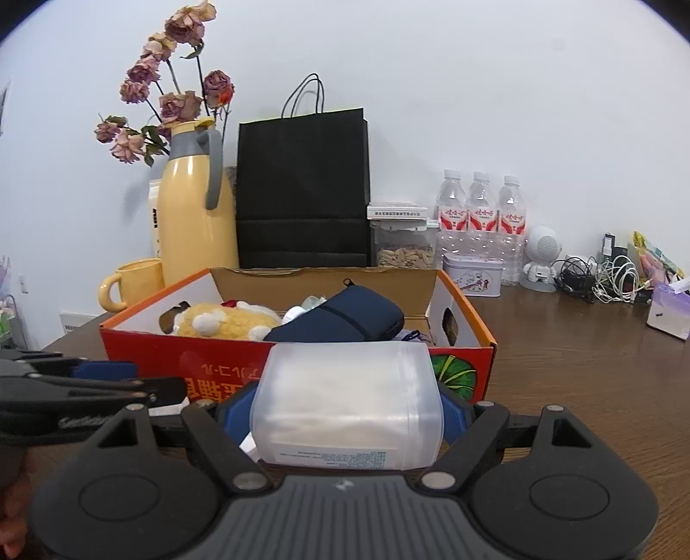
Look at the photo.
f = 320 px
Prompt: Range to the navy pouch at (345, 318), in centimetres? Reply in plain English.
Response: Its depth is about 27.0 cm.

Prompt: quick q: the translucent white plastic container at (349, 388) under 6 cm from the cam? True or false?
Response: false

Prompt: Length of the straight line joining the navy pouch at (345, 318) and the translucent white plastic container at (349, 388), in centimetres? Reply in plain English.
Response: The distance is about 14.9 cm.

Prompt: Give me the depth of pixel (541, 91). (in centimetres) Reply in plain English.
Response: Approximately 47.8 cm.

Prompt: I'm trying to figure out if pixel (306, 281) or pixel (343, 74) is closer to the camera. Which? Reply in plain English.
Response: Pixel (306, 281) is nearer the lens.

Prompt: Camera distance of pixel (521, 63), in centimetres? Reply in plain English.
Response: Looks like 46.2 cm.

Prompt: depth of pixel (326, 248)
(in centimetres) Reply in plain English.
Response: The camera is 56.2 cm from pixel (326, 248).

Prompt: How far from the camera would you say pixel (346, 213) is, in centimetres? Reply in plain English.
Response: It's roughly 53.6 cm from the lens.

